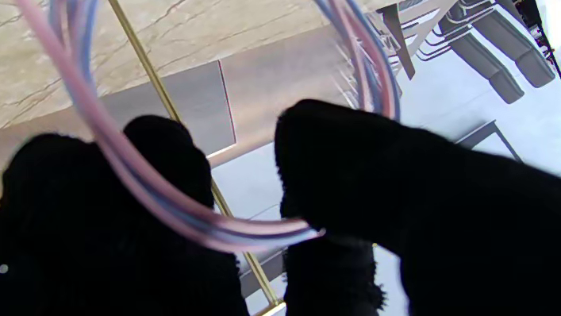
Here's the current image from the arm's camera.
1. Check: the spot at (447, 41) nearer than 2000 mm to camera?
Yes
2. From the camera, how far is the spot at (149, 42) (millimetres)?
Approx. 447 mm
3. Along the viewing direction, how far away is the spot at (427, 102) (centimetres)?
Approx. 101.0 cm
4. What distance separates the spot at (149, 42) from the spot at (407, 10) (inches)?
Approx. 28.4 in
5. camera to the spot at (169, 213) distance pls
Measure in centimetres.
Approx. 8.7 cm
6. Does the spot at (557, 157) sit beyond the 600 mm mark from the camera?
Yes
